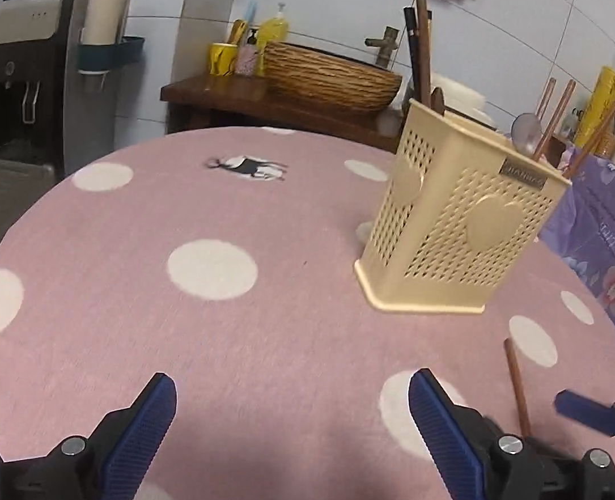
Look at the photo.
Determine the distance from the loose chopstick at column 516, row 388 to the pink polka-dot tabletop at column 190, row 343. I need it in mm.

256 mm

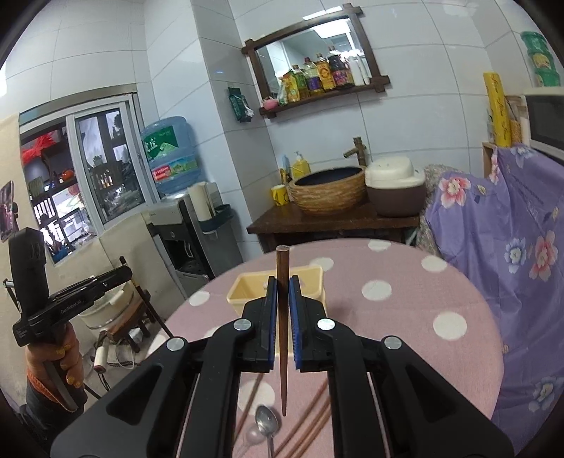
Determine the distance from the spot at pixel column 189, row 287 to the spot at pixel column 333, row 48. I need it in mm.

1565 mm

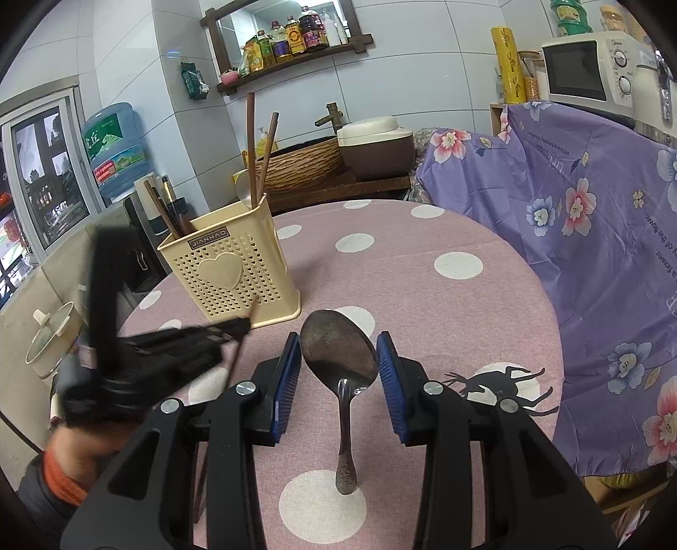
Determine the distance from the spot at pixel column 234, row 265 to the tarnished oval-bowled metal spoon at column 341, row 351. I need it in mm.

216 mm

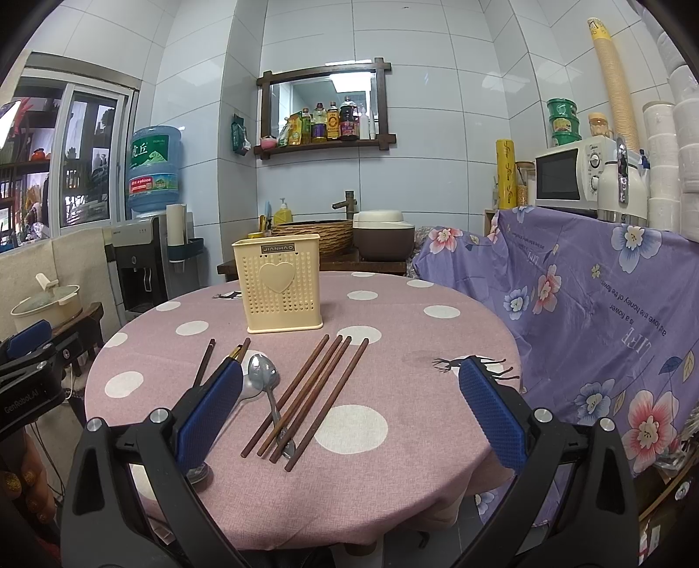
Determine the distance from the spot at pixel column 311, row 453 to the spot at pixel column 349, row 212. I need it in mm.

1234 mm

